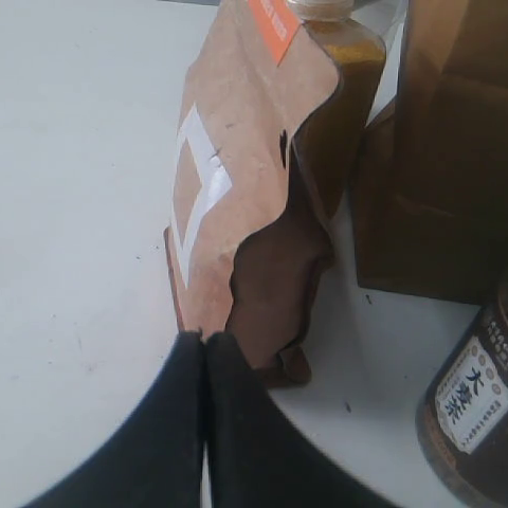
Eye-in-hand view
If the picture were mirrored vertically, on which side of the kraft pouch seen at column 242, row 180 would the can seen at column 486, row 414 show up, left or right? -> right
Slicing the image top to bottom at a point between the kraft pouch seen at column 242, row 180 and the can seen at column 486, row 414, would the can seen at column 486, row 414 be in the left or right half? -> right
